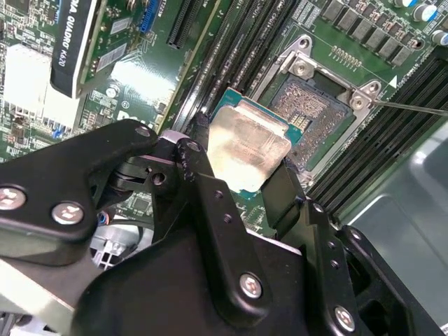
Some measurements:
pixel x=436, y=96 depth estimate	7 in.
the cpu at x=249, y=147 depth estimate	6 in.
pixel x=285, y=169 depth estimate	6 in.
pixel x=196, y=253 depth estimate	3 in.
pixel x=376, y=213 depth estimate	9 in.
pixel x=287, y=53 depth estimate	7 in.
